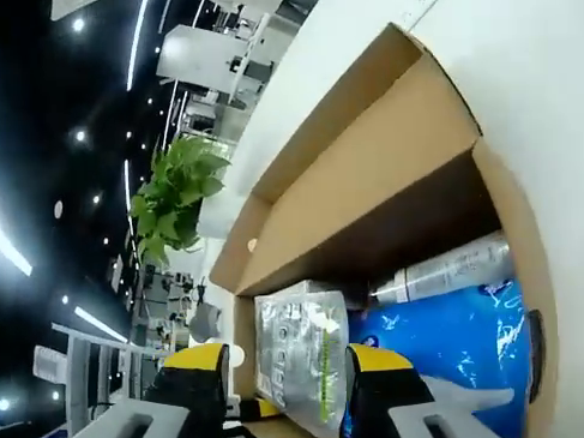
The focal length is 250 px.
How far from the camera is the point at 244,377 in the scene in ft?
0.787

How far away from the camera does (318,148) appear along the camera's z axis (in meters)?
0.275

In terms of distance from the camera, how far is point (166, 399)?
5.8 cm

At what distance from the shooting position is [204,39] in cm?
392.0

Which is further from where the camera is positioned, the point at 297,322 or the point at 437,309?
the point at 297,322

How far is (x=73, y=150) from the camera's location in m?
2.242

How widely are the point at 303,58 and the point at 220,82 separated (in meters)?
5.151

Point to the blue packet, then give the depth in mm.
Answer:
[446, 342], 94 mm

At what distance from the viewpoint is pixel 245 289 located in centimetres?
26.3

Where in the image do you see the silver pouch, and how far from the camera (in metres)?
(300, 353), 0.182 metres

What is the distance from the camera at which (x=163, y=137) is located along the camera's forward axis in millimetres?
5321

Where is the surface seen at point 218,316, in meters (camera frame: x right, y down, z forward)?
(-0.223, 0.297, 0.713)

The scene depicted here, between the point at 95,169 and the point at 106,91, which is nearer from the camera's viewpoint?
the point at 106,91

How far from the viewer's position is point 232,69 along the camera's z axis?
4.397 m

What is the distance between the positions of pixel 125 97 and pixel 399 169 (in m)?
4.730

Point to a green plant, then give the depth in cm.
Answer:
[178, 198], 57.1 cm

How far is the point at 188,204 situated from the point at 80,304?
402.2 centimetres

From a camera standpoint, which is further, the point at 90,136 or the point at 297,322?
the point at 90,136

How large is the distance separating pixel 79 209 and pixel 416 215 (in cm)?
404.3

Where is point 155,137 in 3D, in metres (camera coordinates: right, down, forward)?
(-3.240, -2.010, 5.209)
